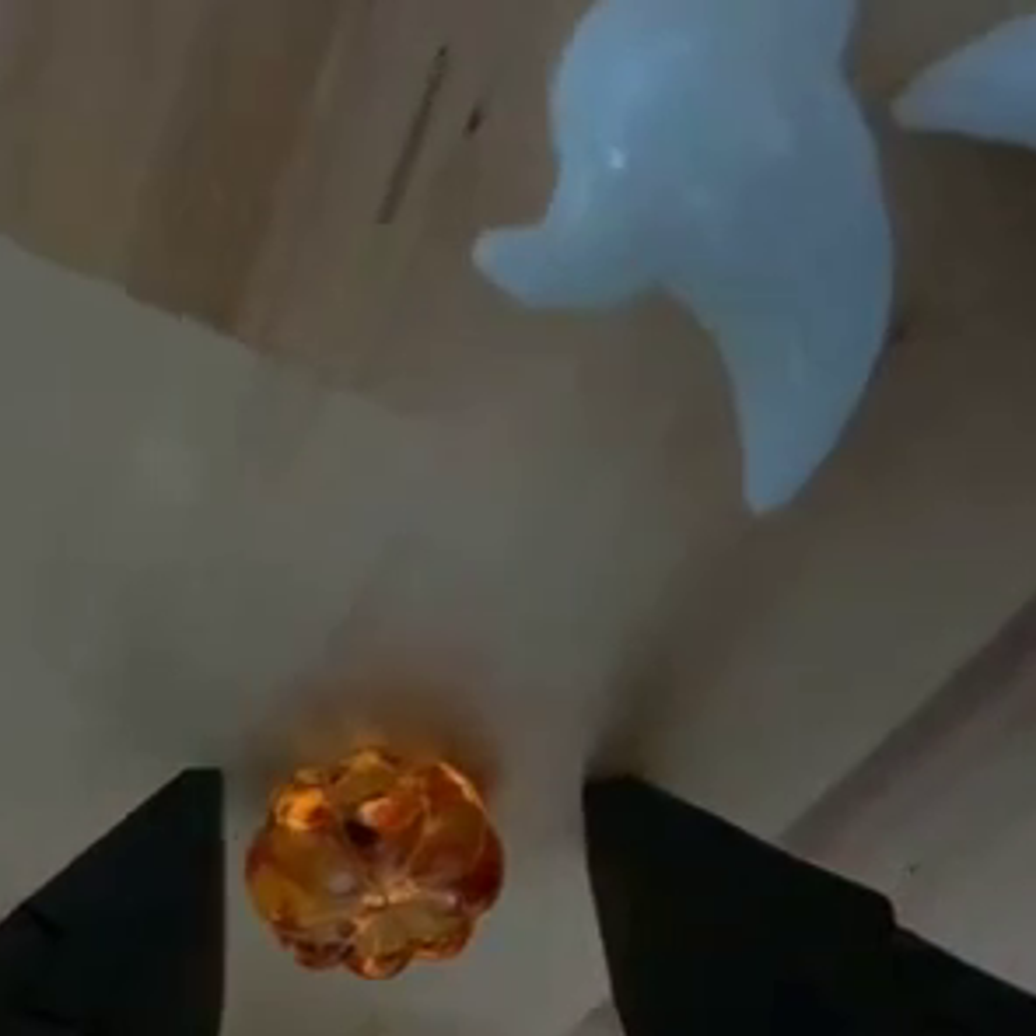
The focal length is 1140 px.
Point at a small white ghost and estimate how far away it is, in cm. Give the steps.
Location: (719, 204)
Endpoints: (555, 141), (886, 293)
Apparent span = √((886 − 555)² + (293 − 141)²) = 364 px
Real span ≈ 2.3 cm
Distance = focal length × real span / apparent span = 1140 × 2.3 / 364 = 7.2 cm
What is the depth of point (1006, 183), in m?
0.07
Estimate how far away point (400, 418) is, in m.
0.08
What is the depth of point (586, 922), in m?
0.11
